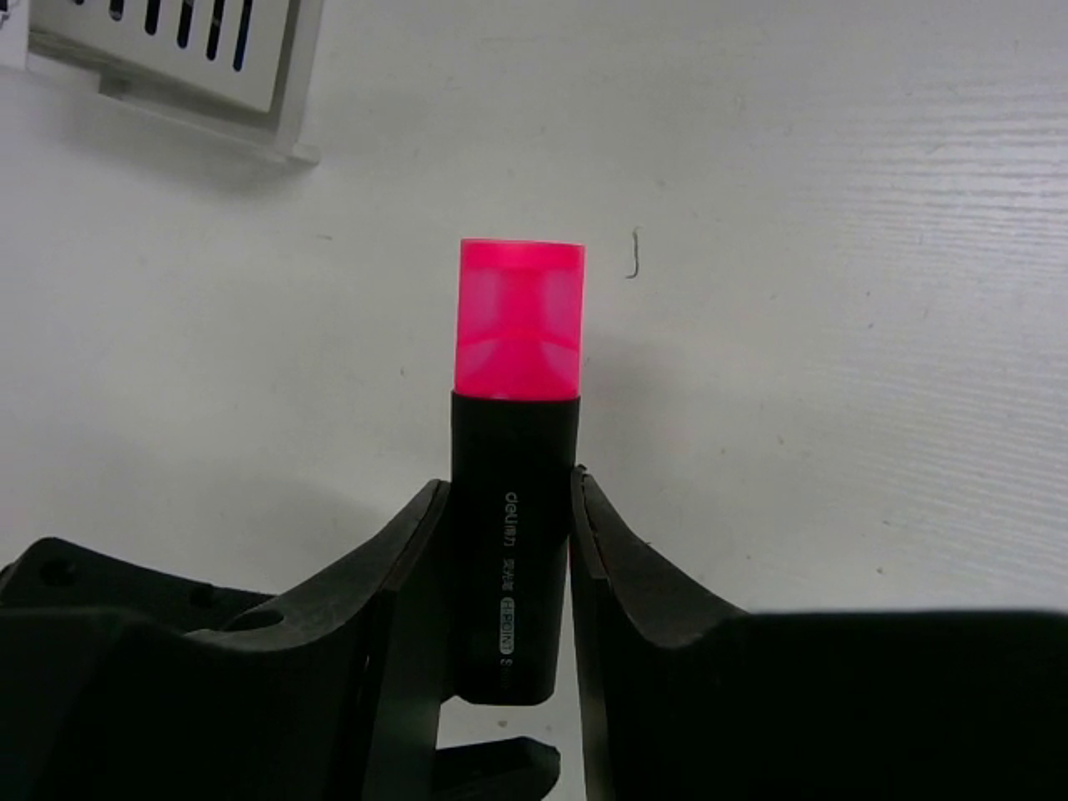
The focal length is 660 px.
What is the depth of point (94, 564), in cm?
15.9
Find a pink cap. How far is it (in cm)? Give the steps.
Location: (521, 287)
Endpoints: (516, 400), (522, 243)
Apparent size = sqrt((522 - 516)**2 + (400 - 243)**2) = 157 px
True size ~ 3.1 cm
Depth = focal length * true size / apparent size = 660 * 3.1 / 157 = 13.0 cm
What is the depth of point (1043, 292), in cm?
20.1
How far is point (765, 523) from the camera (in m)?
0.25
